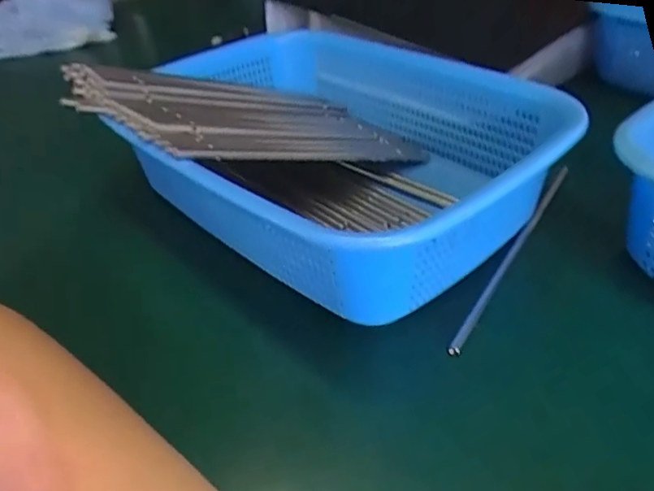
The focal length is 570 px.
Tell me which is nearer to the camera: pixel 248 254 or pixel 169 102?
pixel 248 254

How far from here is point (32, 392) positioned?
0.703 feet

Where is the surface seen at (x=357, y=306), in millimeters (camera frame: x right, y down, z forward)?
(16, 31, 293)

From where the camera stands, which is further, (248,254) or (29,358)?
(248,254)

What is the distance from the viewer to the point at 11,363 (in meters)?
0.223

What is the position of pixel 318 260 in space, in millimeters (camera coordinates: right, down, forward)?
(-4, 7, 263)

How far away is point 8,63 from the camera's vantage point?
0.569 m

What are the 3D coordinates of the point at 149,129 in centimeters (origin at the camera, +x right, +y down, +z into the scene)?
(-10.0, -6.5, 31.7)

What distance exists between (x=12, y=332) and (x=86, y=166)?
254 mm

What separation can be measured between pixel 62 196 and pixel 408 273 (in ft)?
1.310

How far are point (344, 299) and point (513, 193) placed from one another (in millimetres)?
98

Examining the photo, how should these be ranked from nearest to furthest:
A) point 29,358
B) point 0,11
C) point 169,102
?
point 29,358, point 169,102, point 0,11

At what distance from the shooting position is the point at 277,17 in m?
0.700

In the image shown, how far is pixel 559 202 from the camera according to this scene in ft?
1.252

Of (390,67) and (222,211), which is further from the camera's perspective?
(390,67)

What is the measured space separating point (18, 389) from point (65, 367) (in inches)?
0.86

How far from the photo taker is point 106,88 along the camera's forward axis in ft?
1.096

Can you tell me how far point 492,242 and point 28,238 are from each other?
1.713 ft

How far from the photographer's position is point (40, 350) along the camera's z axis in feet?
0.773

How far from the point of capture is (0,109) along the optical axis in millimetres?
520

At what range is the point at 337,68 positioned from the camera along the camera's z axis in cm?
43.2

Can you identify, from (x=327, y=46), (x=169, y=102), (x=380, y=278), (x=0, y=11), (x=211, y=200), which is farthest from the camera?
(x=0, y=11)

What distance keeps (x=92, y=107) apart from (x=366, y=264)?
0.201 m
